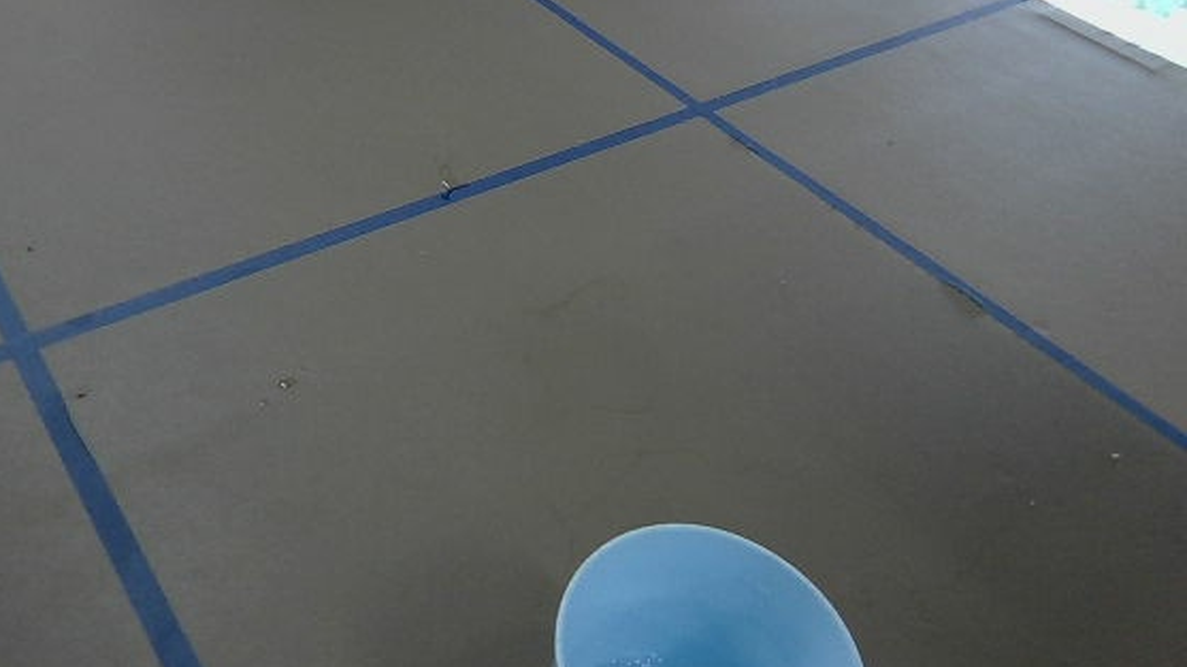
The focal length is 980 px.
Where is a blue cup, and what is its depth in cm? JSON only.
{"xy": [706, 661], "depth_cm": 29.0}
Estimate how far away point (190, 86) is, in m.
0.559
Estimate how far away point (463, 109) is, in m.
0.575
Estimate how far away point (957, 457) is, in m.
0.413
